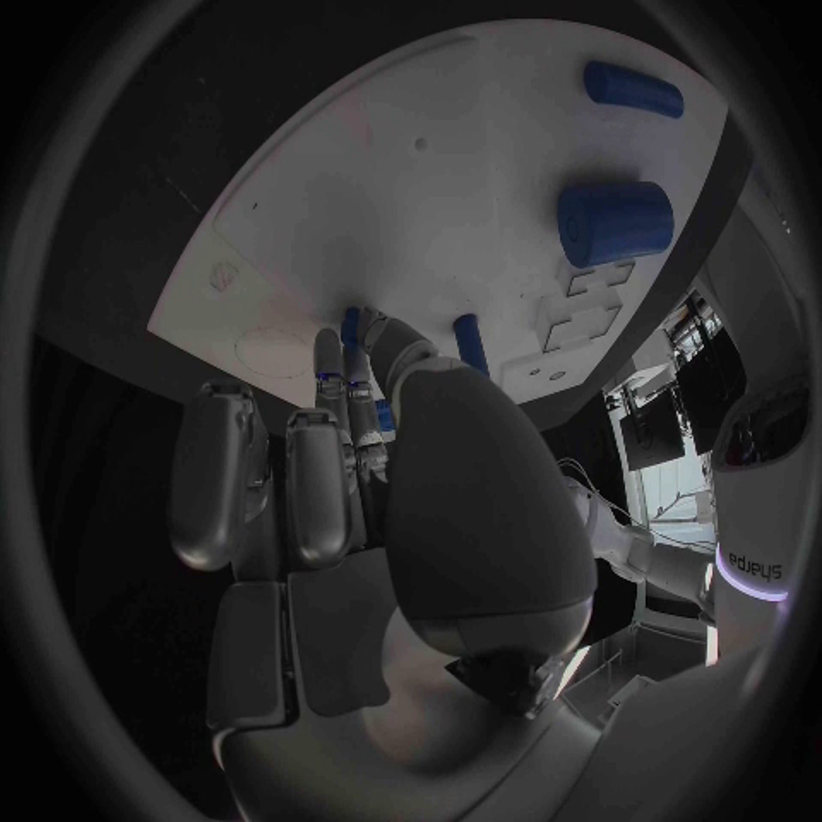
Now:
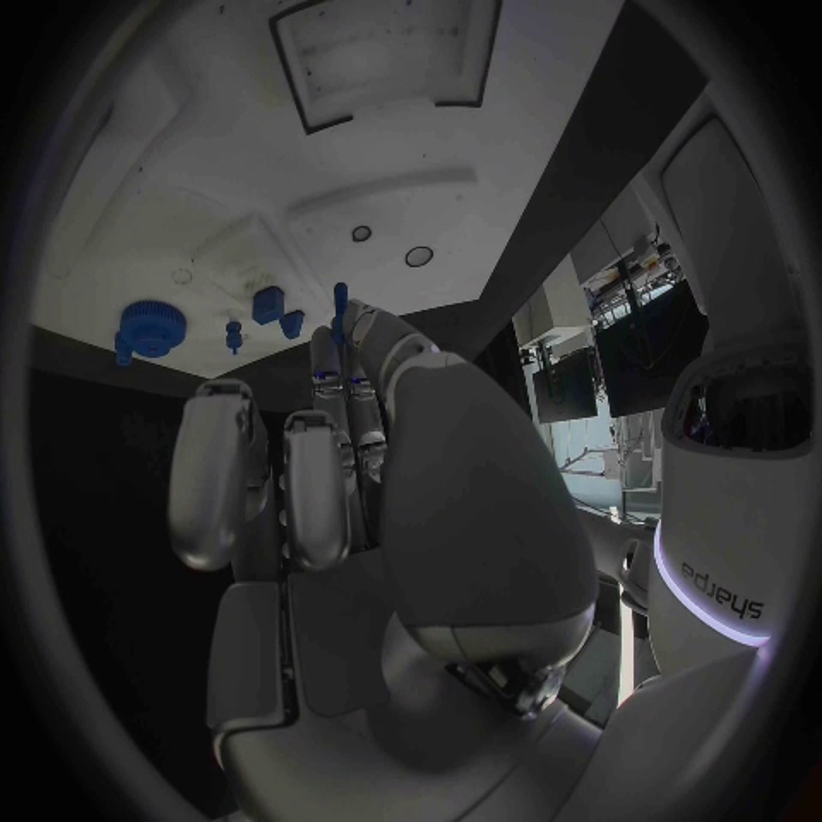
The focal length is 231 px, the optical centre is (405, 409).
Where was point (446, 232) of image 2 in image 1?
[573, 361]
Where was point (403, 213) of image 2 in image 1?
[557, 360]
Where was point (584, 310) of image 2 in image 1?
[664, 349]
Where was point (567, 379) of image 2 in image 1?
[654, 421]
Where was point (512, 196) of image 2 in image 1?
[609, 337]
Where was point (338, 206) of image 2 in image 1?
[530, 362]
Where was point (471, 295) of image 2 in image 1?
[578, 382]
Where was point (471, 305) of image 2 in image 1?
[577, 387]
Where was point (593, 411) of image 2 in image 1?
[681, 451]
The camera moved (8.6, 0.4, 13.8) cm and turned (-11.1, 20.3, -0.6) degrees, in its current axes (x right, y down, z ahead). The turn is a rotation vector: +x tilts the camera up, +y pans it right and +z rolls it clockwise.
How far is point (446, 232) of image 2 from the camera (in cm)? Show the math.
Same point in image 1: (573, 361)
Lens distortion: too large to triangulate
Estimated depth ≈ 14.3 cm
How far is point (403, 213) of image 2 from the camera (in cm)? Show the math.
Same point in image 1: (557, 360)
Lens distortion: too large to triangulate
Estimated depth ≈ 12.0 cm
